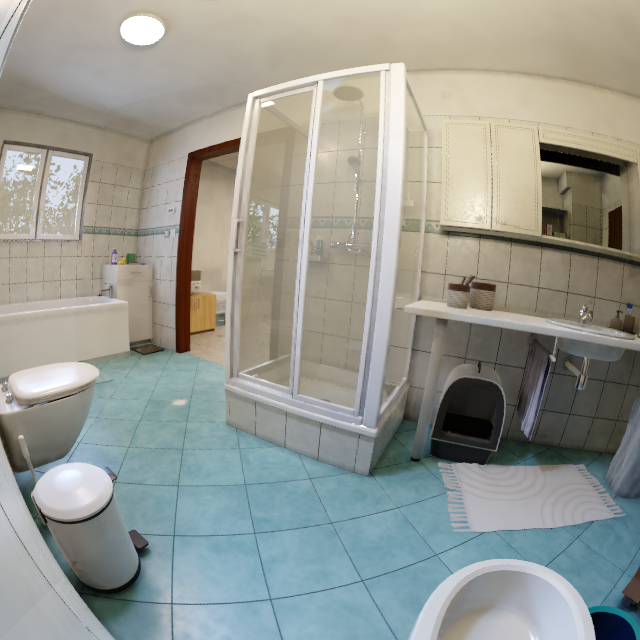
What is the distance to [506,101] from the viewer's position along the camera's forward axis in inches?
56.10

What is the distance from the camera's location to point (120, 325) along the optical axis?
8.433 ft

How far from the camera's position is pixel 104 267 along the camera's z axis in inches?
112.90

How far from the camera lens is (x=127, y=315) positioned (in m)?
2.631

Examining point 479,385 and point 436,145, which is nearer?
point 479,385

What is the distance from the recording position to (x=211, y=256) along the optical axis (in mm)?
4432

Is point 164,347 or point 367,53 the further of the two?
point 164,347

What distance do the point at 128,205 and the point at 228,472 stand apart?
3257 millimetres

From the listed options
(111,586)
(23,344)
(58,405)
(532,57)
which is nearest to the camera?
(111,586)

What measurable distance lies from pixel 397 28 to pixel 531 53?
0.855 metres

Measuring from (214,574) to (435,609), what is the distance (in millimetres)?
735

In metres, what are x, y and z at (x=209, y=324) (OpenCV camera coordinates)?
(-1.490, 0.061, 4.023)

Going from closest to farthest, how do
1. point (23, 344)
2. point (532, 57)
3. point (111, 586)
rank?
point (111, 586)
point (532, 57)
point (23, 344)

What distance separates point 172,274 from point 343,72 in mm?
2529

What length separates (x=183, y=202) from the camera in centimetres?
277.1

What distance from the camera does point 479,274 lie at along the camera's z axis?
1.699 m

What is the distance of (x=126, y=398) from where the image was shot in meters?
1.852

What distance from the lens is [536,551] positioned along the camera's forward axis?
30.31 inches

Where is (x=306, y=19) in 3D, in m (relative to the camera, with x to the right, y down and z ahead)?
(-0.079, -1.767, 1.224)

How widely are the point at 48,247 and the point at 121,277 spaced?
907 millimetres

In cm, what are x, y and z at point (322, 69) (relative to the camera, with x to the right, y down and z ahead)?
(1.8, -185.2, 178.5)

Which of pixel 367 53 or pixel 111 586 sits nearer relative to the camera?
pixel 111 586

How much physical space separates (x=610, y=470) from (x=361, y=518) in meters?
1.497
